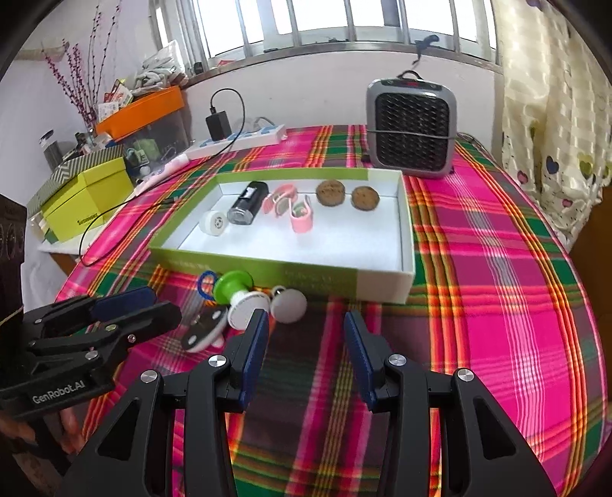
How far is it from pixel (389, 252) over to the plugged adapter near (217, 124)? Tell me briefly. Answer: The vector from pixel (389, 252) to the plugged adapter near (217, 124) has a length of 0.47 m.
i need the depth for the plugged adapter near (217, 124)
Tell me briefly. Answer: Measured from the camera, the plugged adapter near (217, 124) is 0.45 m away.
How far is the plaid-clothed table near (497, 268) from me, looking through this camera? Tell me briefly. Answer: The depth of the plaid-clothed table near (497, 268) is 0.16 m.
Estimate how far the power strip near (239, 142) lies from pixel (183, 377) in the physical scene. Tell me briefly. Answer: The 3D distance between pixel (183, 377) and the power strip near (239, 142) comes to 0.49 m.
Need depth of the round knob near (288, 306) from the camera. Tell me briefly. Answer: Measured from the camera, the round knob near (288, 306) is 0.15 m away.
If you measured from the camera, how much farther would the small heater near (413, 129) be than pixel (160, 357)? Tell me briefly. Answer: The range offset of the small heater near (413, 129) beyond pixel (160, 357) is 0.08 m.
